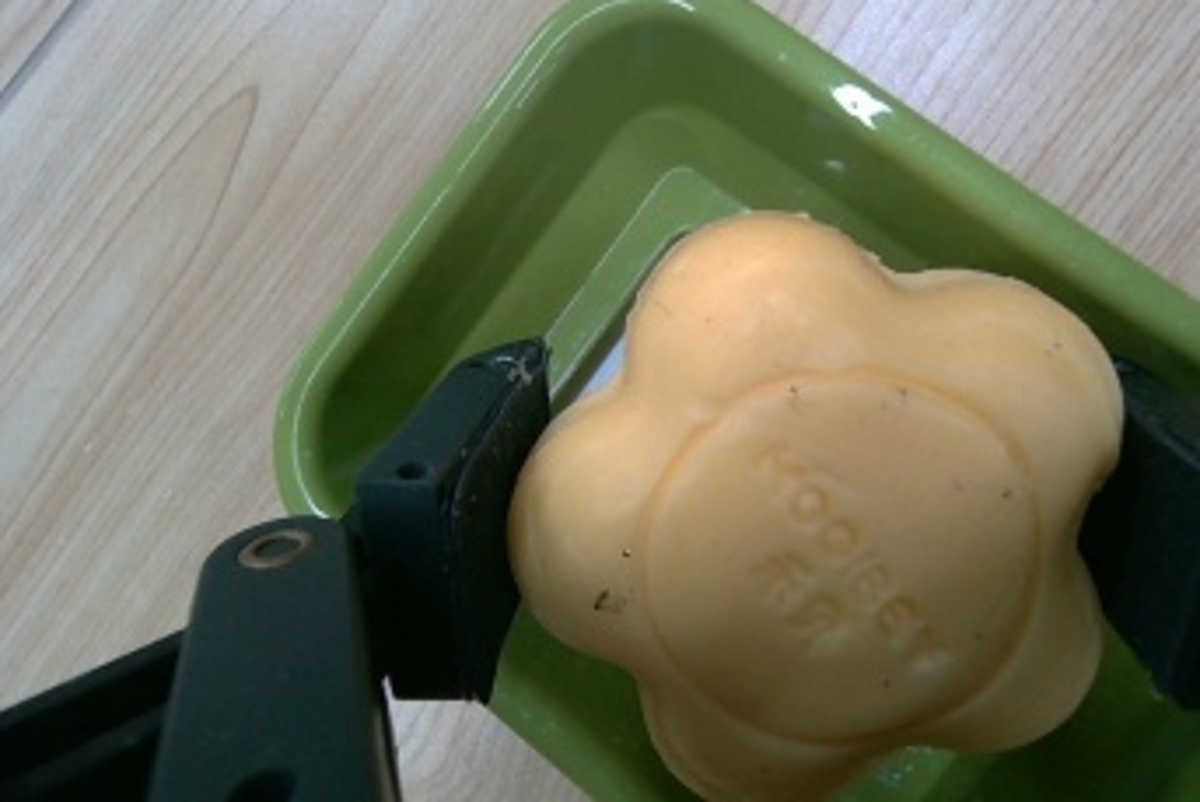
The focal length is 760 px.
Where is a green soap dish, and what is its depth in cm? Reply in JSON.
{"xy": [669, 117], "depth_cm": 11.3}
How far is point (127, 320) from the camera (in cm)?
14.3
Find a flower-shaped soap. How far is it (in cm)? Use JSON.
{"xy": [799, 506], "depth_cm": 6.0}
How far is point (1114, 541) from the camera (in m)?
0.079
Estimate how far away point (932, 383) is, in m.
0.060
